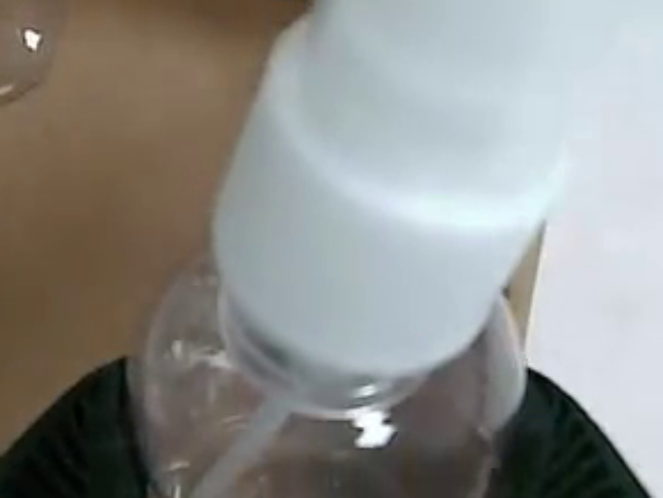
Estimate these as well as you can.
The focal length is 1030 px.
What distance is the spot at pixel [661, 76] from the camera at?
9.6 in
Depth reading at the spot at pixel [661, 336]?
8.5 in
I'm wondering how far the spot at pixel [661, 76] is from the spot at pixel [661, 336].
2.6 in
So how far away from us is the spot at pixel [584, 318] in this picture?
8.6 in
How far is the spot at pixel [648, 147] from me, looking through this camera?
9.3 in
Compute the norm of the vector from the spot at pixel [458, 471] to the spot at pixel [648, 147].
5.5 in
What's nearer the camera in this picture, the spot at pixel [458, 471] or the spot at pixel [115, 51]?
The spot at pixel [458, 471]
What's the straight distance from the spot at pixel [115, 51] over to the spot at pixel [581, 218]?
4.3 in
